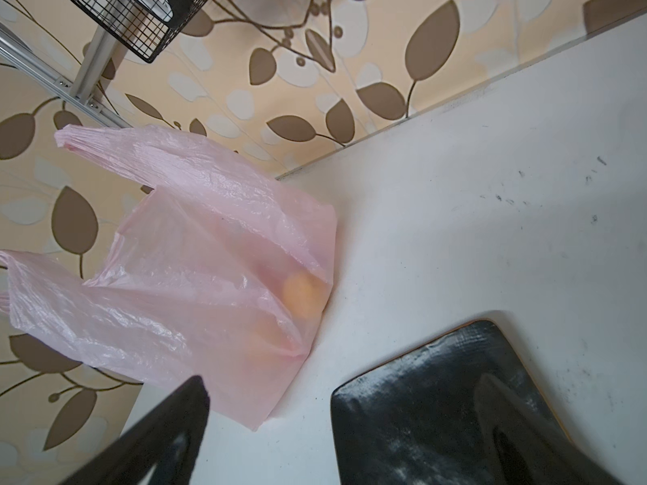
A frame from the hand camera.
Question: Would you say the spot at (501,187) sits under 6.6 in away from the camera? Return a boolean.
Answer: False

Question: Would you say the spot at (346,132) sits under 12 in away from the camera? Return a boolean.
Answer: False

Question: Would you say the spot at (563,15) sits under 10 in away from the camera? Return a boolean.
Answer: False

Question: Would you say the spot at (287,233) sits under 10 in away from the camera? Return a boolean.
Answer: False

Question: Would you say the spot at (362,382) sits under 7 in away from the camera? Return a boolean.
Answer: False

Question: Would you say the spot at (92,228) sits under 40 in away from the camera? Return a boolean.
Answer: True

Question: Guess how far the spot at (624,319) is from the lens. No need to be exact.
Answer: 8 in.

Question: The spot at (346,132) to the spot at (362,382), how far? No need to be exact.
Answer: 19 in.

